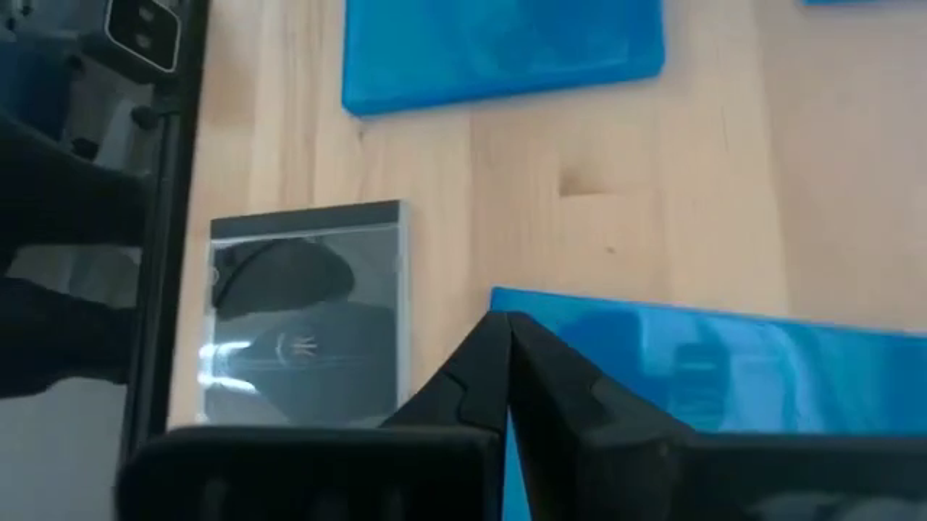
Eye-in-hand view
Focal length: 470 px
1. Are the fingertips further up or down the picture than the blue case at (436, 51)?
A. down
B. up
A.
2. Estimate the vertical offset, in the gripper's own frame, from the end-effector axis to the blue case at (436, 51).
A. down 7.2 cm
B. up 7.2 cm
B.
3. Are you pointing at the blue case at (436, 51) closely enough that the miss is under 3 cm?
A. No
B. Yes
A.
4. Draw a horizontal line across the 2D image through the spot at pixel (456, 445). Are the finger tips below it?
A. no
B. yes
A.
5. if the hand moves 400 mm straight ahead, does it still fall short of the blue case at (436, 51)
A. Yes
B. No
B.
